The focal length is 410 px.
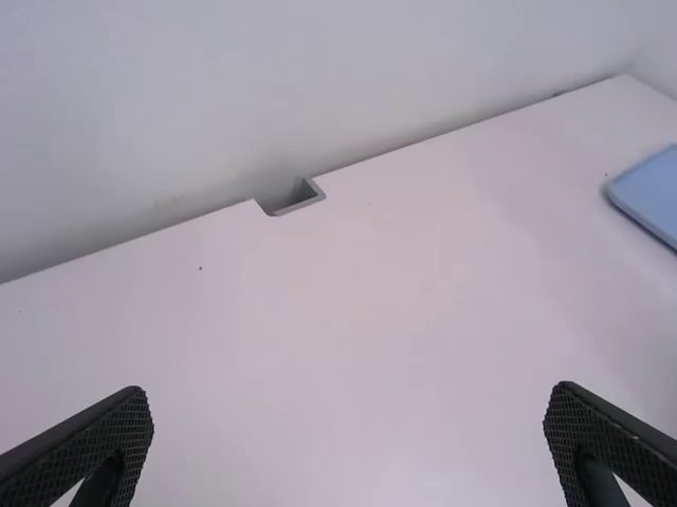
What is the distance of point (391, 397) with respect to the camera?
0.977ft

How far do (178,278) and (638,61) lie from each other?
3.033 ft

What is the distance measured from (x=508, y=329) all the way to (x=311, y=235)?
0.633 ft

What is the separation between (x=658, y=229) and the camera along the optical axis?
1.557ft

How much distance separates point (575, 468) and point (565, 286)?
36.2 centimetres

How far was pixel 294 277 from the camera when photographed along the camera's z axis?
0.348 meters

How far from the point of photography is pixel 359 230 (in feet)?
1.304

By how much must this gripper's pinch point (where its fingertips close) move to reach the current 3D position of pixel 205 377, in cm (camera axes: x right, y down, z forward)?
(-9.7, 4.8, 18.6)

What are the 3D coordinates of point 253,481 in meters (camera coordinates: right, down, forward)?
(-0.057, 0.135, 0.247)

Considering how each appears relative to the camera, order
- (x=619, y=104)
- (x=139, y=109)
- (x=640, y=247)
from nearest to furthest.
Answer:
(x=139, y=109) → (x=640, y=247) → (x=619, y=104)

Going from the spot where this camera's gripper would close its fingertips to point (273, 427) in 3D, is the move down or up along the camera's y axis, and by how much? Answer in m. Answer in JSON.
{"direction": "down", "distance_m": 0.077}

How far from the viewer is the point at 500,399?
0.313 m

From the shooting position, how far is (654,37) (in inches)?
29.90

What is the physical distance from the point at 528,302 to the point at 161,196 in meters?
0.343

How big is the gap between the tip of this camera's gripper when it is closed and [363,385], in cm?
21.4

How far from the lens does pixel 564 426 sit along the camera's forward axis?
87mm

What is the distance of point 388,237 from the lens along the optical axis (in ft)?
1.311

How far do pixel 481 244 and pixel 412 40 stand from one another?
0.218 metres

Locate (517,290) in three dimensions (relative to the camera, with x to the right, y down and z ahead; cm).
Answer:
(16.0, 3.2, 38.8)

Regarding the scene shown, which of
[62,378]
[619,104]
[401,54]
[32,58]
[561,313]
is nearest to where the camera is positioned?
[32,58]

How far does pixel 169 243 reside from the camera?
346 mm

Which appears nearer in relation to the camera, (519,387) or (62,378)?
(62,378)

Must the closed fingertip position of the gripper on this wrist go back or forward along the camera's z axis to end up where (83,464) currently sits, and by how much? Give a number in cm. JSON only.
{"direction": "back", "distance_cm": 2.4}

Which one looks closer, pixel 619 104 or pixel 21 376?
pixel 21 376

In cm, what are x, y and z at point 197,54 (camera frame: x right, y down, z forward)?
(-10.8, -14.6, 29.5)

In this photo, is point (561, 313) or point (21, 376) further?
point (561, 313)

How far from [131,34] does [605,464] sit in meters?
0.318
